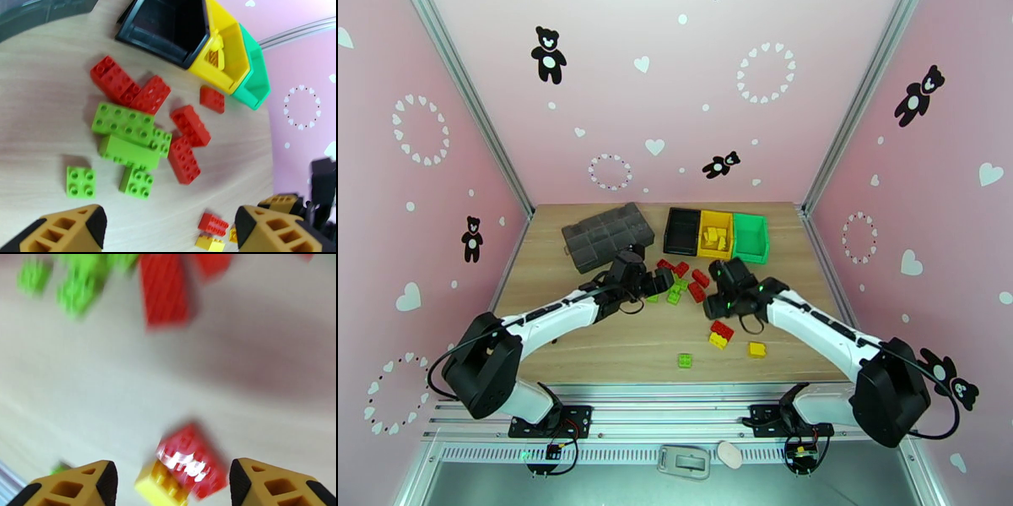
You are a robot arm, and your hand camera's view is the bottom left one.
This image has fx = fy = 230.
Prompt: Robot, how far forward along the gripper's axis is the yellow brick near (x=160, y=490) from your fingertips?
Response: 3.3 cm

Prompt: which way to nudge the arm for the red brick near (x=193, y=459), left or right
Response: right

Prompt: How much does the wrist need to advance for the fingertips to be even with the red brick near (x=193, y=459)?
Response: 5.3 cm

